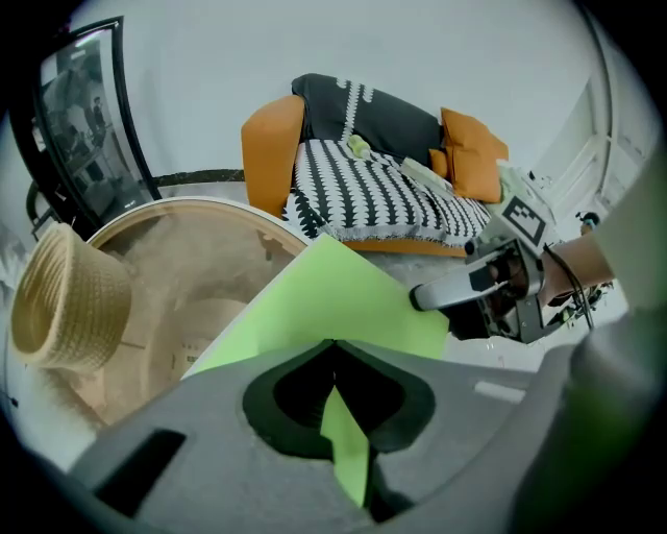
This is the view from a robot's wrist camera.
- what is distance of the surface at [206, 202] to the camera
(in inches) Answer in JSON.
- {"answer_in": 7.2}
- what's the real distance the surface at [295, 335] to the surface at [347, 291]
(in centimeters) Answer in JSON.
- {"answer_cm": 5.8}
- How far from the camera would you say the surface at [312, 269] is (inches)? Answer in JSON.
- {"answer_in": 5.5}
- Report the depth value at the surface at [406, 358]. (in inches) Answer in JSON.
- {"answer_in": 2.9}
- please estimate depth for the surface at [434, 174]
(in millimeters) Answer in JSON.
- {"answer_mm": 566}
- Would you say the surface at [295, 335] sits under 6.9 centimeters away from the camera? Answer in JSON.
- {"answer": false}
